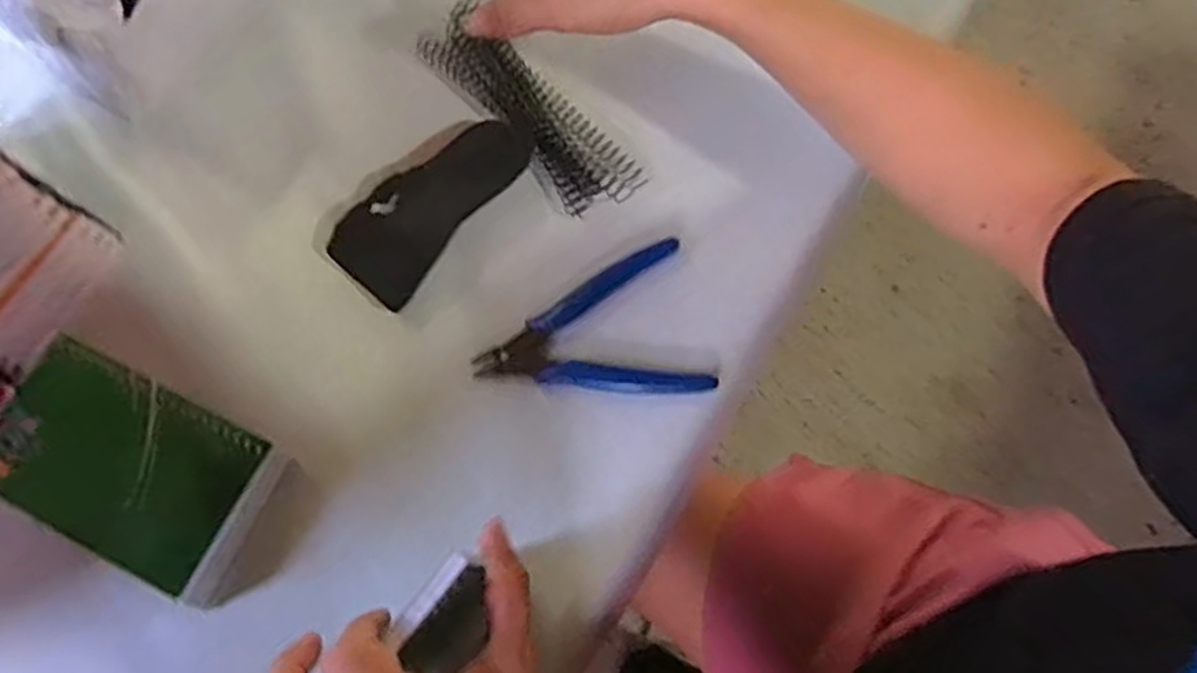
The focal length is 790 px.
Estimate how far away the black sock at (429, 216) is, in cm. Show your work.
Opposite edges: (515, 124), (367, 292)
True size across the line of sight ≈ 12.7 cm
Size in the image = √((515 − 367)² + (292 − 124)²) = 224 px
Depth = focal length × true size ÷ size in the image = 790 × 12.7 ÷ 224 = 44.8 cm
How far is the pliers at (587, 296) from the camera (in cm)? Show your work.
Opposite edges: (472, 374), (717, 376)
True size across the line of sight ≈ 12.9 cm
Size in the image = √((717 − 472)² + (376 − 374)²) = 245 px
Depth = focal length × true size ÷ size in the image = 790 × 12.9 ÷ 245 = 41.6 cm
